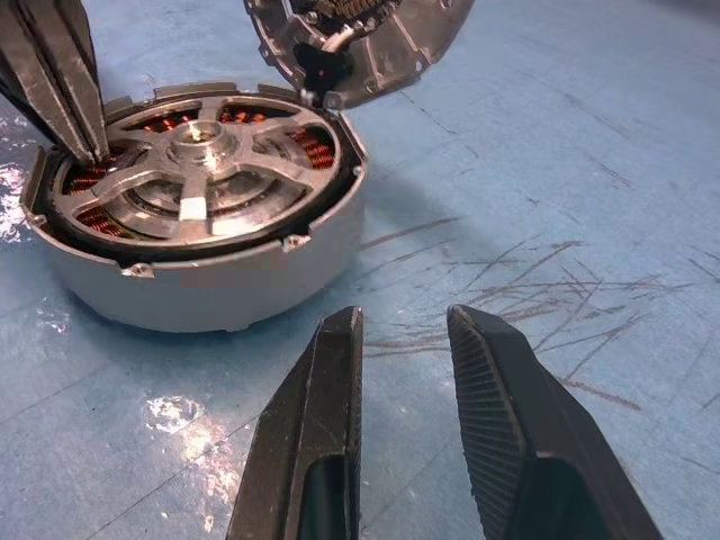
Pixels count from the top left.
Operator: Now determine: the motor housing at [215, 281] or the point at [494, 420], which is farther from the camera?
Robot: the motor housing at [215, 281]
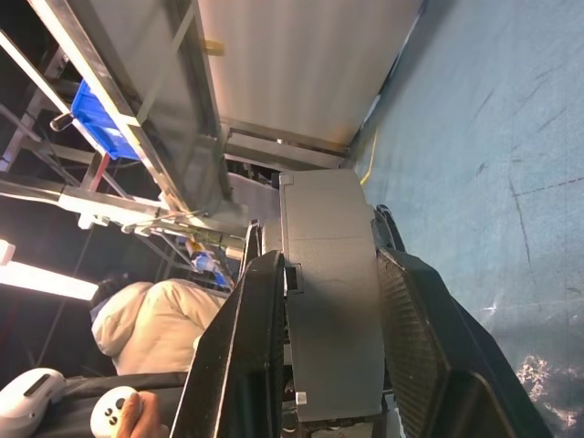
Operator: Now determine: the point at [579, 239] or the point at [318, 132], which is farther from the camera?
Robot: the point at [318, 132]
